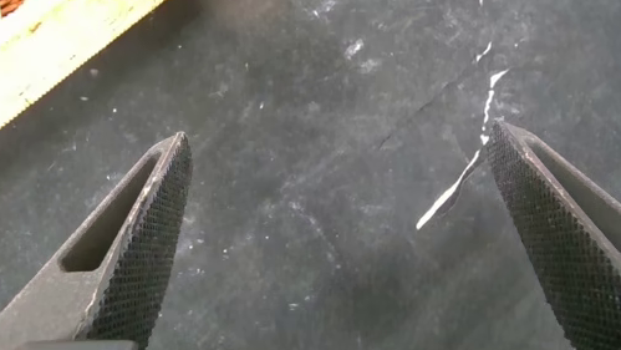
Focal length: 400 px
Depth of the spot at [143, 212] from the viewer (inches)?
3.5 inches

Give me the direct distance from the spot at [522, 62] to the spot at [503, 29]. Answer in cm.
2.8 centimeters

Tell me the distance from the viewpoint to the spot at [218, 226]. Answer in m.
0.248 meters

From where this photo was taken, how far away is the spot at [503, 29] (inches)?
11.2 inches

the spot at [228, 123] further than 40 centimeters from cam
No

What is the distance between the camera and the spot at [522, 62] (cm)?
28.5 centimeters

